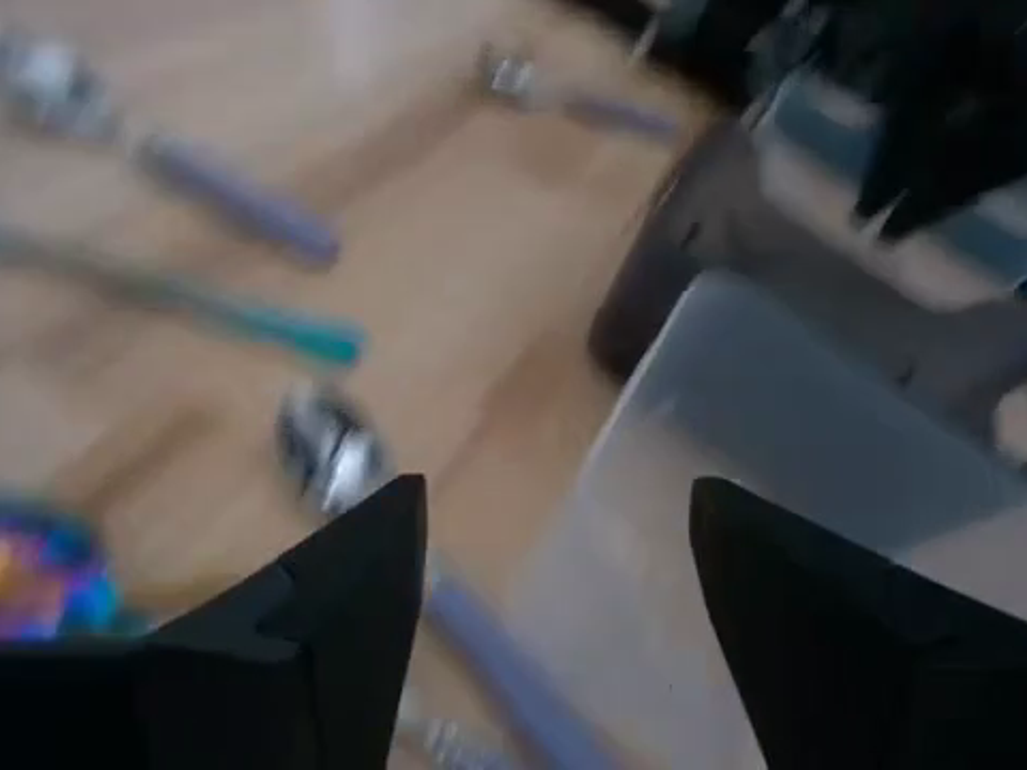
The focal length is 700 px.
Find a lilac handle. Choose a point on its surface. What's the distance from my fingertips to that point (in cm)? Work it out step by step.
Where the fingertips would meet: at (569, 512), depth ≈ 11.0 cm
Lilac handle: at (180, 163), depth ≈ 29.7 cm
Forward = object depth - fingertip depth = 29.7 - 11.0 = 18.7 cm
Right of the fingertips ≈ -15.0 cm
Down from the fingertips ≈ -11.7 cm
Total distance = √(forward² + right² + down²) = √(18.7² + (-15.0)² + (-11.7)²) = 26.7 cm
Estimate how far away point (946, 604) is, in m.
0.07
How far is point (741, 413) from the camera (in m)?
0.29
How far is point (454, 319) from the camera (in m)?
0.31
